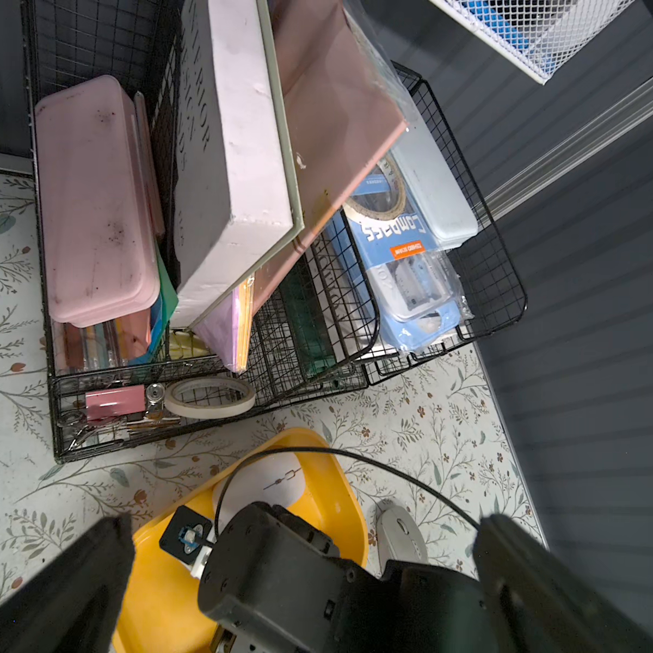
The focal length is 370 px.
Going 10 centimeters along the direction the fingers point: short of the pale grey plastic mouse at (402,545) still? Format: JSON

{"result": true}

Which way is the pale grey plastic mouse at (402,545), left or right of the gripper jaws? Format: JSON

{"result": "right"}

